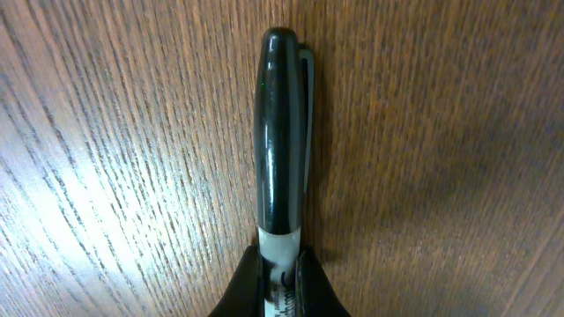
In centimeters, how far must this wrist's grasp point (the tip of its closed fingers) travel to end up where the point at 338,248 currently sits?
2.1

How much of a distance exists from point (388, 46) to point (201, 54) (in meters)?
0.05

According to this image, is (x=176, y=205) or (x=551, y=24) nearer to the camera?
(x=551, y=24)

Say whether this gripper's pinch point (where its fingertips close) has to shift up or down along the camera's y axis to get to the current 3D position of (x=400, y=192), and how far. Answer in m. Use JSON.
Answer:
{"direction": "up", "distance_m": 0.024}

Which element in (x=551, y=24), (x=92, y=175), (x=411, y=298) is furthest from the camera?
(x=411, y=298)

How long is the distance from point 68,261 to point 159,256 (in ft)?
0.12

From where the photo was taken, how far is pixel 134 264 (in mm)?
107

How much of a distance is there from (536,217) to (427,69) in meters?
0.07

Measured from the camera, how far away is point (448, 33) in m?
0.07

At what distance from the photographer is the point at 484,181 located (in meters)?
0.09

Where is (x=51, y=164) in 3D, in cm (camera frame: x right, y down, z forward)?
(-7.2, 0.2, 8.8)

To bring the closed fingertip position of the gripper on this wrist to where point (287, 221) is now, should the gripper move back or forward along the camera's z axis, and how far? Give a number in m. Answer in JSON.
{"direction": "back", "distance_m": 0.020}

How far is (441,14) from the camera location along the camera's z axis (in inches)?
2.56

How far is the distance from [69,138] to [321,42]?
78 millimetres

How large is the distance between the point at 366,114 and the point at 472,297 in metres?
0.09

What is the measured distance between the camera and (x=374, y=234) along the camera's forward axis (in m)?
0.10

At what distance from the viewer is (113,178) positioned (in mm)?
88

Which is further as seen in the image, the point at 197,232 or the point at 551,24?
the point at 197,232

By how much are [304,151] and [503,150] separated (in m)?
0.06

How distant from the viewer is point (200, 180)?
0.291 ft

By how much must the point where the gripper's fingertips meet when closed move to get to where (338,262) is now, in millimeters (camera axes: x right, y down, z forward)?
(21, 3, 7)

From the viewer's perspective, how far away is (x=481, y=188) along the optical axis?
0.09 meters

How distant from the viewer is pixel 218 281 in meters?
0.11

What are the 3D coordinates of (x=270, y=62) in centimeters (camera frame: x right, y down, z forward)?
(-0.3, -2.1, 6.2)

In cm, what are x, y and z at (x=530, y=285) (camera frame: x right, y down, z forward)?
(9.5, 4.9, 10.9)

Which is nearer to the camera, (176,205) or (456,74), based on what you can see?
(456,74)

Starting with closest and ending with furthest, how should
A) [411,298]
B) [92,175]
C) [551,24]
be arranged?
[551,24] → [92,175] → [411,298]
